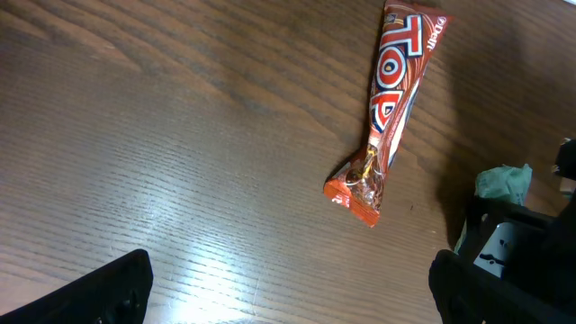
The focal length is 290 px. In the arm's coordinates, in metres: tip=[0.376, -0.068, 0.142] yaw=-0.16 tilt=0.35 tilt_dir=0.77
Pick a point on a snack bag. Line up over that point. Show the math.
Snack bag: pixel (415, 22)
Spot straight below the gripper: (249, 171)
Offset right in the picture ≈ 0.120 m
Offset up in the picture ≈ 0.116 m
Picture right, in the arm's axes = (cos(yaw), sin(yaw)) = (cos(-0.16), sin(-0.16)) = (0.987, -0.159)
Picture up, in the arm's axes = (-sin(yaw), cos(yaw)) = (0.159, 0.987)
Move = offset right · picture right + offset up · picture up = 0.120 · (0.987, -0.159) + 0.116 · (0.159, 0.987) = (0.137, 0.095) m
Target = tip + move = (0.376, -0.068) + (0.137, 0.095) = (0.513, 0.027) m
Distance to move = √(0.137² + 0.095²) = 0.167 m
Lined up already (within 0.02 m)? 0.167 ≥ 0.02, so no
